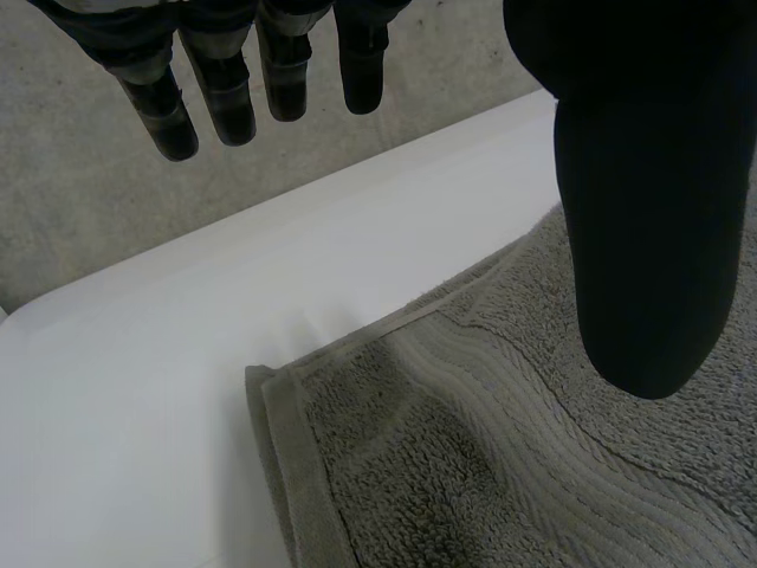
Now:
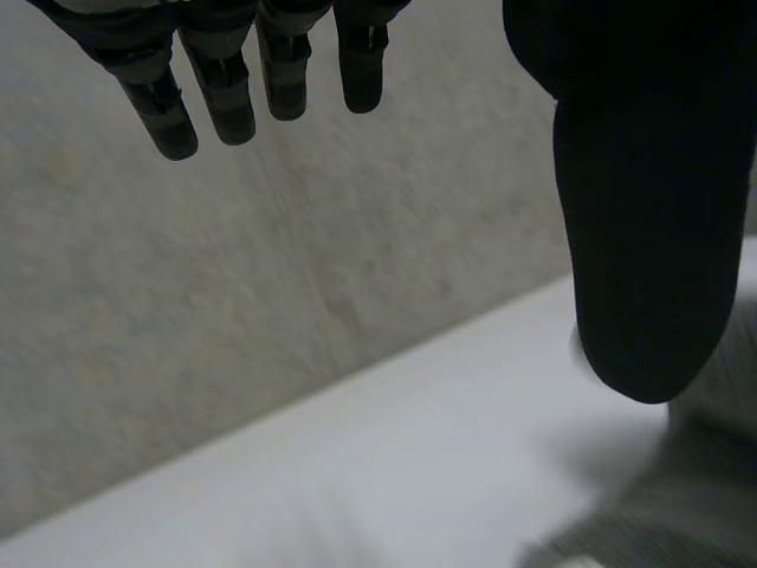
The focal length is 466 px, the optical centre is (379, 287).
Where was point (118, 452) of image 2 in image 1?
[175, 206]
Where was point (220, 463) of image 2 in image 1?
[277, 212]
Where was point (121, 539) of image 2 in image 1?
[198, 262]
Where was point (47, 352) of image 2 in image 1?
[94, 95]
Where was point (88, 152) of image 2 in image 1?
out of view
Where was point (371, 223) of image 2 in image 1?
out of view
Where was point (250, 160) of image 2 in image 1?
out of view
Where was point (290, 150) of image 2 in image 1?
out of view
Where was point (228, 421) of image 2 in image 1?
[277, 184]
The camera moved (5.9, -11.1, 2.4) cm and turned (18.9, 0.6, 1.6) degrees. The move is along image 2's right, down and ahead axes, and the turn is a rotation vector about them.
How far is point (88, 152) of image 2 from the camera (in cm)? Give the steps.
In image 1: out of view, so can't triangulate
Depth by eye ≈ 57.6 cm
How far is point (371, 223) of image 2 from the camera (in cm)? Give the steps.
In image 1: out of view, so can't triangulate
Depth by eye ≈ 72.5 cm
